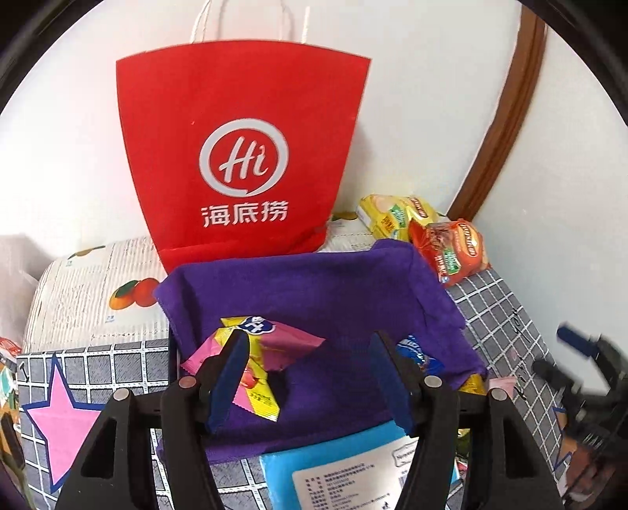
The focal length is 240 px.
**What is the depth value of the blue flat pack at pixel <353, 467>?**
Approx. 13.2 centimeters

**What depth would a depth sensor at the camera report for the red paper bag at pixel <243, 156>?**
Approx. 20.0 centimeters

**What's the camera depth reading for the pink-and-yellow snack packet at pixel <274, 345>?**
Approx. 19.0 centimeters

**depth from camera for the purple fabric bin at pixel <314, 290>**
Approx. 30.1 centimeters

